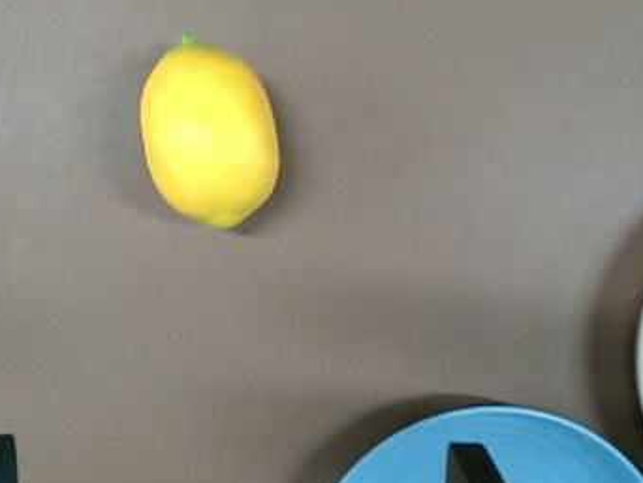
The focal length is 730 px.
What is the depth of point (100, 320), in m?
0.378
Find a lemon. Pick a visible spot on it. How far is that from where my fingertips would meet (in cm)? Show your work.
Where the fingertips would meet: at (232, 477), depth: about 16.4 cm
Lemon: at (211, 151), depth: about 31.9 cm
Forward = object depth - fingertip depth = 31.9 - 16.4 = 15.5 cm
Right of the fingertips: about -1.9 cm
Down from the fingertips: about -8.4 cm
Straight-line distance = sqrt(forward^2 + right^2 + down^2) = sqrt(15.5^2 + (-1.9)^2 + (-8.4)^2) = 17.7 cm
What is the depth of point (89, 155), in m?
0.376
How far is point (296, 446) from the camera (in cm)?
38.4
